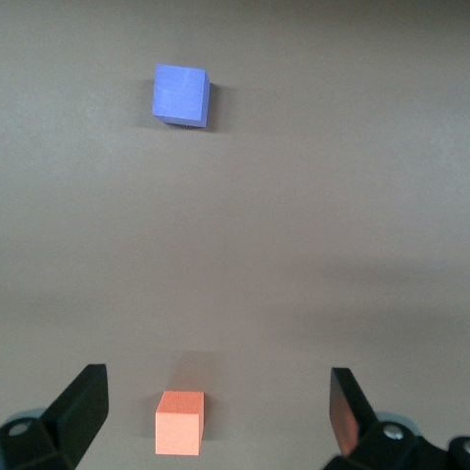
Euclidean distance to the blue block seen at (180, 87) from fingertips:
386 millimeters
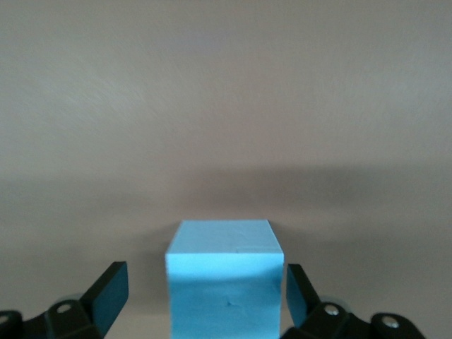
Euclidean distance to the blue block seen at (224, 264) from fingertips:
24 millimeters
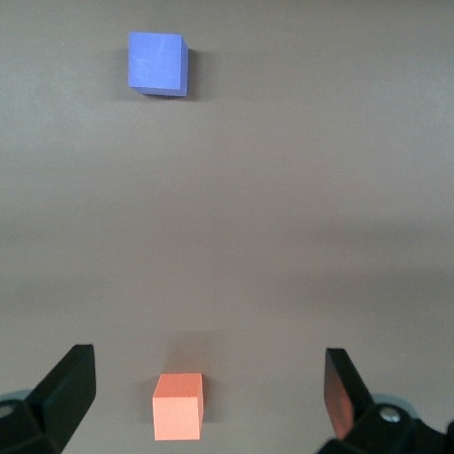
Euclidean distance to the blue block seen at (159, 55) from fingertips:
378 millimeters
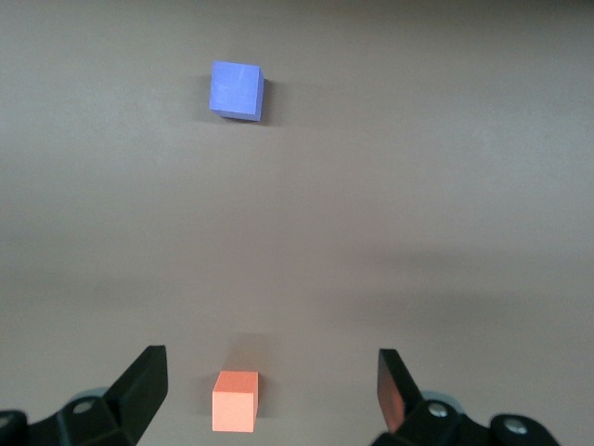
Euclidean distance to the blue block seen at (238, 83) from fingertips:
385 millimeters
